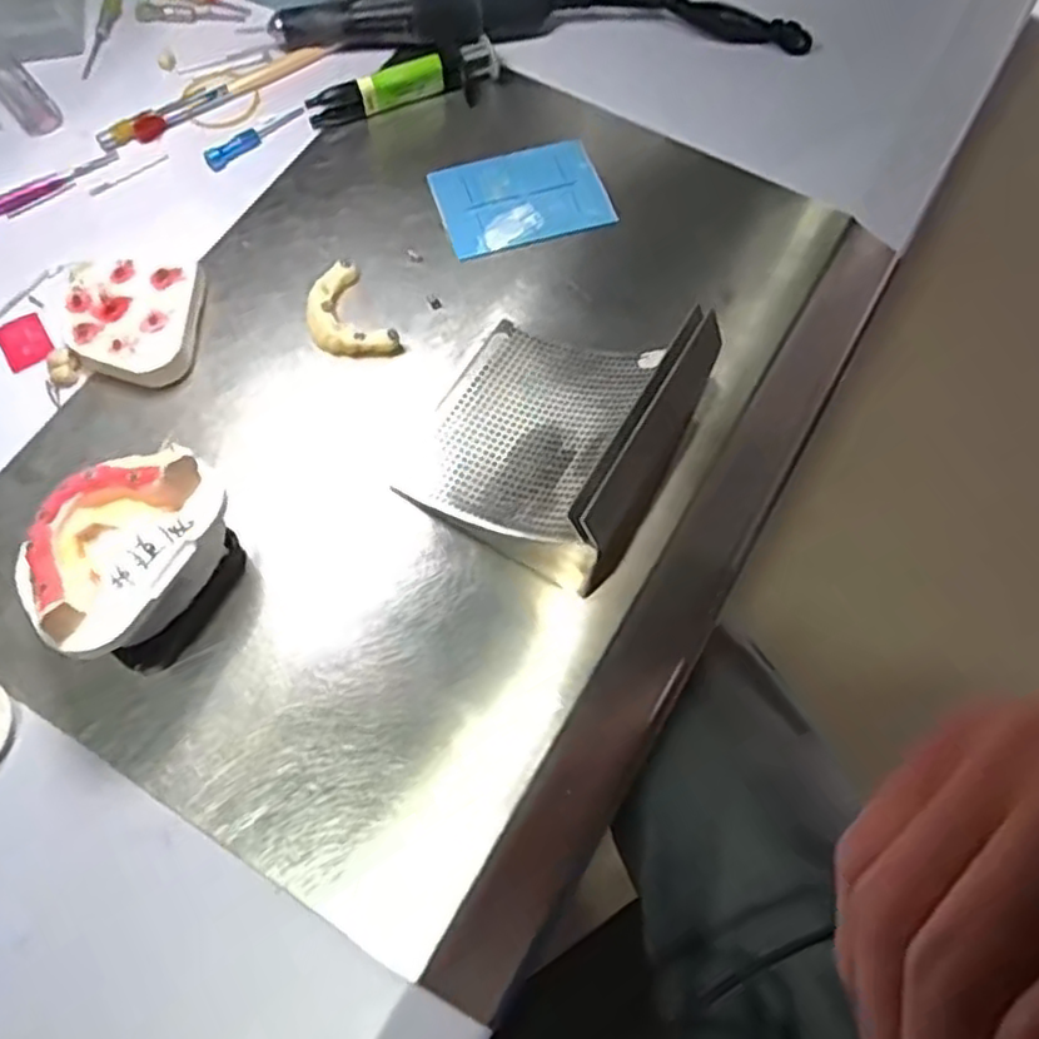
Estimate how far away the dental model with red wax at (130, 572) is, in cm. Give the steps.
Endpoints: (16, 558), (245, 558)
True size: about 8.8 cm
Apparent size = 245 - 16 = 229 px
Focal length: about 810 px
Distance = focal length * true size / apparent size = 810 * 8.8 / 229 = 31.1 cm
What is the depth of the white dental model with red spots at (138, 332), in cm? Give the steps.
Endpoints: (65, 322), (201, 322)
True size: about 6.3 cm
Apparent size = 201 - 65 = 136 px
Distance = focal length * true size / apparent size = 810 * 6.3 / 136 = 37.5 cm
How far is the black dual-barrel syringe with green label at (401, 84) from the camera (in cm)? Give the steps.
Endpoints: (307, 113), (496, 55)
True size: about 10.5 cm
Apparent size = sqrt((496 - 307)^2 + (113 - 55)^2) = 198 px
Distance = focal length * true size / apparent size = 810 * 10.5 / 198 = 43.0 cm
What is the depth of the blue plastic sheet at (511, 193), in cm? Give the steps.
Endpoints: (441, 220), (601, 180)
True size: about 8.4 cm
Apparent size = sqrt((601 - 441)^2 + (220 - 180)^2) = 165 px
Distance = focal length * true size / apparent size = 810 * 8.4 / 165 = 41.2 cm
